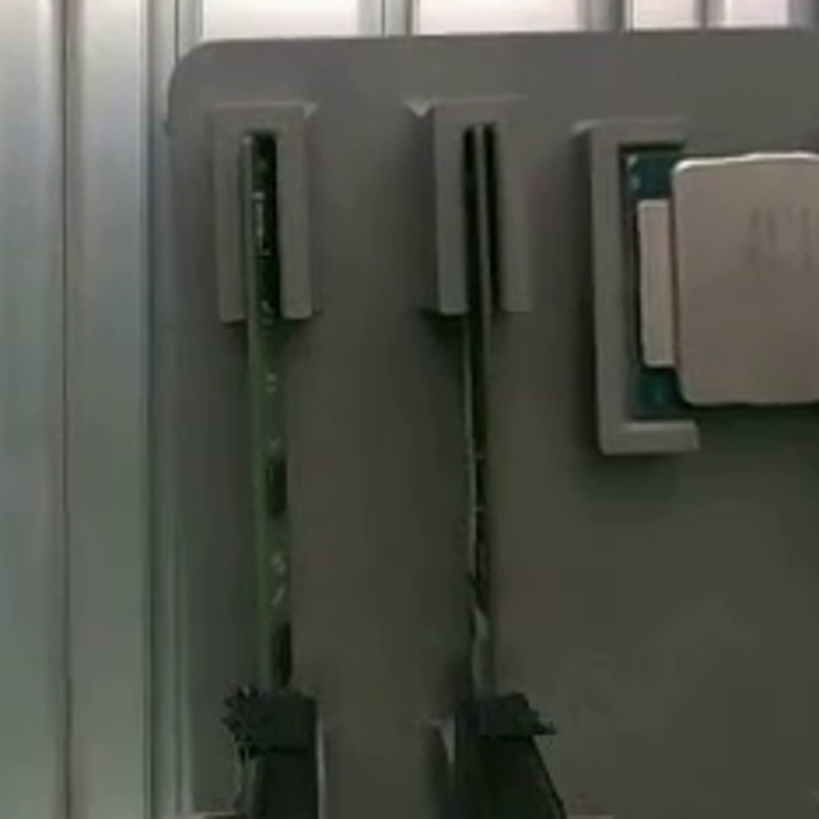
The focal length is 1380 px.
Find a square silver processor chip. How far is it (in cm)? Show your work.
Pixel: (778, 236)
Edges: (780, 154), (787, 403)
Apparent size = √((787 - 780)² + (403 - 154)²) = 249 px
True size ≈ 4.3 cm
Distance = focal length · true size / apparent size = 1380 · 4.3 / 249 = 23.8 cm
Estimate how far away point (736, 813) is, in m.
0.252
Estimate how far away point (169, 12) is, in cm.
25.6
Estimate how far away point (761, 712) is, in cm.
25.2
